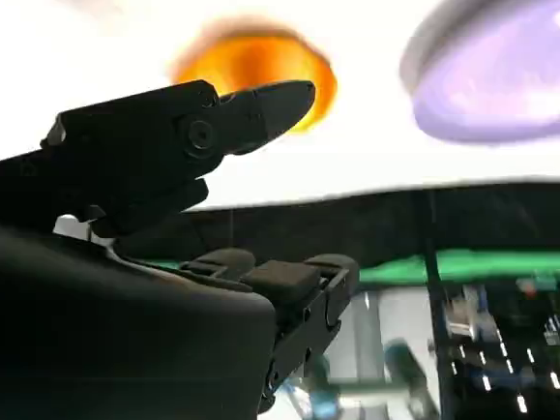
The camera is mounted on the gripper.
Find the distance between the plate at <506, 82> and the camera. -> 261 mm
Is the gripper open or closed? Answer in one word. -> Open
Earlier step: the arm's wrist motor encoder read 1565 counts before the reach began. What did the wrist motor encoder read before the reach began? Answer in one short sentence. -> It read 1565 counts.
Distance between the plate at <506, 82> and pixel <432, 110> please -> 52 mm
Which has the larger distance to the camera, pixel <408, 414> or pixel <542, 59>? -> pixel <408, 414>
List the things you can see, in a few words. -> Black robotic fingers, white surface, orange object, purple dish-like object, green strip, blurry background lights
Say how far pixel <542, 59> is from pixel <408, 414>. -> 1426 mm
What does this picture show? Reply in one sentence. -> A black robotic hand is held near a white surface with blurry, rounded colored items on it, with a cluttered indoor space behind.
